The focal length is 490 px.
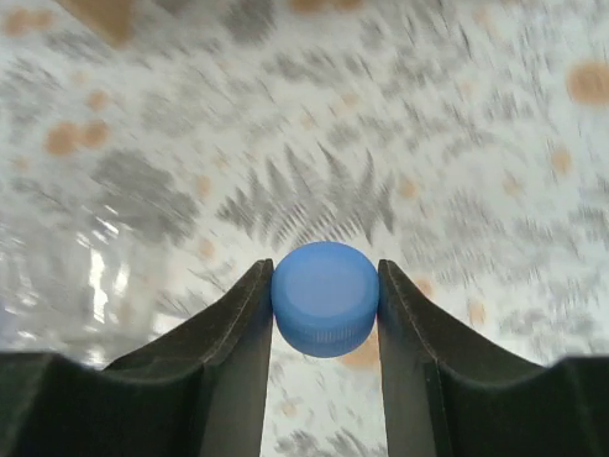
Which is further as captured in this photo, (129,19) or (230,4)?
(129,19)

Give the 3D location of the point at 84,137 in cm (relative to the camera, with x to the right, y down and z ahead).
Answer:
(-20.8, -8.6, 46.6)

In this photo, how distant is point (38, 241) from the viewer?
1.512ft

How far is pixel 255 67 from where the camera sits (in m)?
0.423

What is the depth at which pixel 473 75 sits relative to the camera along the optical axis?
14.26 inches

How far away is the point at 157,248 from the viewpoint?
1.381 ft

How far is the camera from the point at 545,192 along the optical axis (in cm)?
33.2

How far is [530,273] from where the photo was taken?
1.072 feet

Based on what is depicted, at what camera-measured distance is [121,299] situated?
1.387 ft

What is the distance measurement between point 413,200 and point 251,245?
13.3 cm

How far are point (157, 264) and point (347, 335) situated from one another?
12.66 inches

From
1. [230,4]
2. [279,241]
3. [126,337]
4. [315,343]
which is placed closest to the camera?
[315,343]

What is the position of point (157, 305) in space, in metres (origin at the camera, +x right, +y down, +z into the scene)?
(-0.121, 0.064, 0.411)

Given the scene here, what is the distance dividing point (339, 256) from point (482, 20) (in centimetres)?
31.4

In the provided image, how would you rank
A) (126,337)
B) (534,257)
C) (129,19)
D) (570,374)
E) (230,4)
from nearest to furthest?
(570,374), (534,257), (126,337), (230,4), (129,19)

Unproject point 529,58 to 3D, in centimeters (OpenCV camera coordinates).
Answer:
(17.0, -12.8, 35.1)

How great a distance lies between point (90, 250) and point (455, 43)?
357mm

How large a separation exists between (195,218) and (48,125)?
19.7 cm

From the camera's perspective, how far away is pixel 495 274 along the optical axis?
33.4cm

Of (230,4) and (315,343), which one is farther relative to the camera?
(230,4)

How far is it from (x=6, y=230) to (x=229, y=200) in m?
0.232

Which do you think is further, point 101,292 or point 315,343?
point 101,292

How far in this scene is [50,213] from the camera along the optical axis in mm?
463
